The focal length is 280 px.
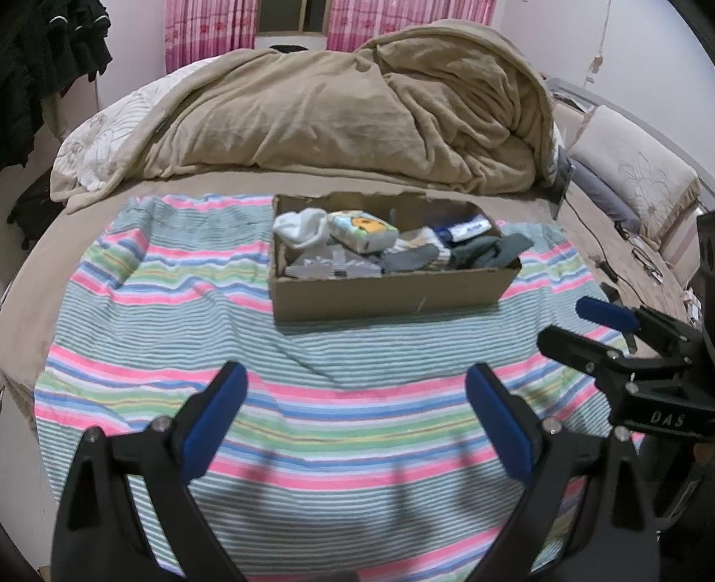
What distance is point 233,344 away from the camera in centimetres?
21.5

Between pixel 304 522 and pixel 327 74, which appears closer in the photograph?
pixel 304 522

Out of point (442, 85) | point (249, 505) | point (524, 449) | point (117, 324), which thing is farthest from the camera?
point (442, 85)

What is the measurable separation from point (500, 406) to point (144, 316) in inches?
12.47

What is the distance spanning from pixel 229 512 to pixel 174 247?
0.319 m

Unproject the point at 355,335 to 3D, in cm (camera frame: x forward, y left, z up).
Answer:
(26.0, 0.2, -4.1)

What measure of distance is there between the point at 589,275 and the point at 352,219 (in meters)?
0.426

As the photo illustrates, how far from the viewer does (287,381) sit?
0.756 ft

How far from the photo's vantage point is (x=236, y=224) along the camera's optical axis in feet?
1.109

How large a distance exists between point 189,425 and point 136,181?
61.5 centimetres

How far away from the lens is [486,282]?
0.268 meters

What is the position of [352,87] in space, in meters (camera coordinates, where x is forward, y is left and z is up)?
(0.469, 0.009, 0.416)

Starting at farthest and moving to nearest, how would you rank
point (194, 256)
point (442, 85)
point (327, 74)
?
point (327, 74) > point (442, 85) > point (194, 256)

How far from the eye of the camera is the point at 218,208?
13.71 inches

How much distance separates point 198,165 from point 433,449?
0.598 m

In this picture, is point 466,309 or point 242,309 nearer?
point 242,309

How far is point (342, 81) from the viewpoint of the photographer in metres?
0.492

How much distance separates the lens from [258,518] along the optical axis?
135 millimetres

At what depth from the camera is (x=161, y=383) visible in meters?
0.184

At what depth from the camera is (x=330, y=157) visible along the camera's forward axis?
493 mm

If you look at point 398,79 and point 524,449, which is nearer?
point 524,449

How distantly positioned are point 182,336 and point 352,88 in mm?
533

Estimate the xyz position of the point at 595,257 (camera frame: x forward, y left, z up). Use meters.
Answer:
(0.531, -0.615, 0.084)
